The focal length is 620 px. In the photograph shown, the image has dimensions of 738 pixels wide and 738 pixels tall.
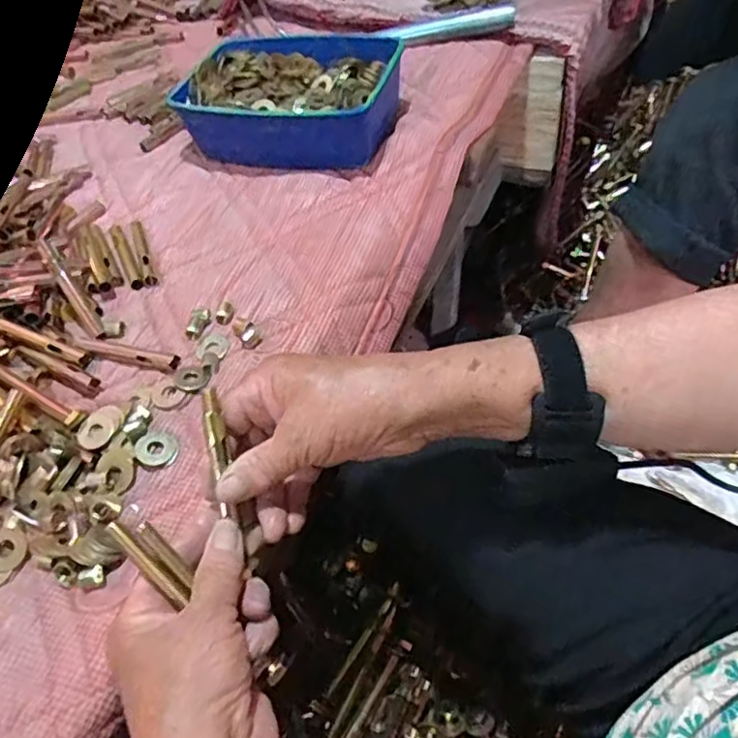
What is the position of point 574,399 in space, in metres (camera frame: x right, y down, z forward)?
(0.104, 0.015, 0.312)

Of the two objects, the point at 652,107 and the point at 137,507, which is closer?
the point at 137,507

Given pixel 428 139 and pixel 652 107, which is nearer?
pixel 428 139

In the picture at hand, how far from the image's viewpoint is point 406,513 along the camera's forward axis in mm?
403

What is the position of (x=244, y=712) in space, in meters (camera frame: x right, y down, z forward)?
(-0.053, 0.148, 0.267)

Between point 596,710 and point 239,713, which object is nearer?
point 239,713

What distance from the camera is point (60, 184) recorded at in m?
0.599

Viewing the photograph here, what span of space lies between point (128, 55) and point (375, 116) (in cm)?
41.3

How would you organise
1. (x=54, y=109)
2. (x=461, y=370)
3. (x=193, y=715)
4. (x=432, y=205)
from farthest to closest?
1. (x=54, y=109)
2. (x=432, y=205)
3. (x=461, y=370)
4. (x=193, y=715)

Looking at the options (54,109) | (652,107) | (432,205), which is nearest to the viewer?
(432,205)

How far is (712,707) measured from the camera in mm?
281

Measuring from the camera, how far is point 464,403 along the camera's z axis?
1.030 ft

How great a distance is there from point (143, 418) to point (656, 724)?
1.124 feet

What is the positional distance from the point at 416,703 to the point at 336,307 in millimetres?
303

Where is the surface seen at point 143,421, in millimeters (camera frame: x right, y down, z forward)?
(-150, 35, 412)

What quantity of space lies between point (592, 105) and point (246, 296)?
3.108ft

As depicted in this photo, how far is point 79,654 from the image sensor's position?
0.333m

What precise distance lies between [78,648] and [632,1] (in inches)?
49.55

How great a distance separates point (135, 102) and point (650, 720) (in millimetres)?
746

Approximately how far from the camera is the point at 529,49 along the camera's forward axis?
695mm

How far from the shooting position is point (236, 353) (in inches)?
17.70

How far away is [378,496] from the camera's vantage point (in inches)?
15.93

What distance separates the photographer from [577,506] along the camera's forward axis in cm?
38.6
